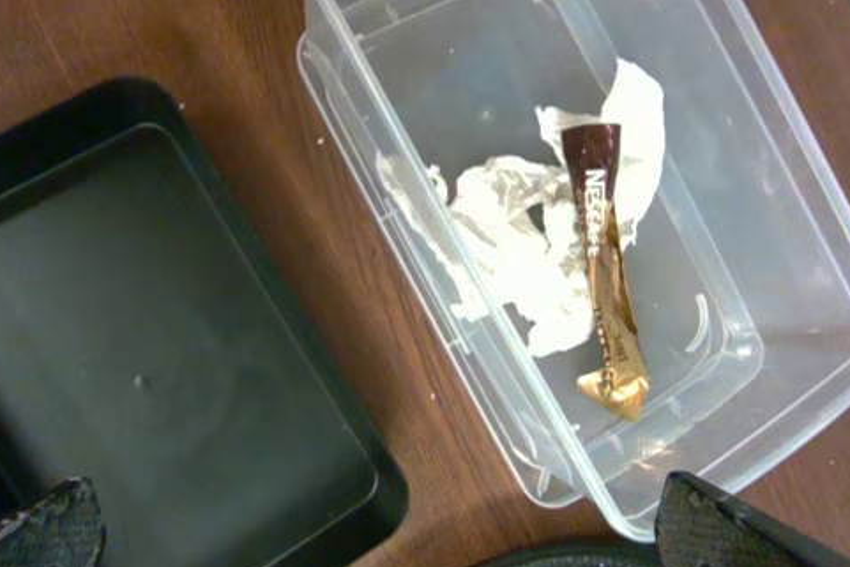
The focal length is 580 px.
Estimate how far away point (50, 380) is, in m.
0.306
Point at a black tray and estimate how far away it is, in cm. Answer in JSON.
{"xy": [68, 325], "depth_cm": 30.9}
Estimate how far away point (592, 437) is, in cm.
35.5
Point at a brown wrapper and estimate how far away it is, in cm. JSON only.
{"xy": [617, 384], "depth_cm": 33.7}
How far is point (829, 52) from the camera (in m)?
0.410
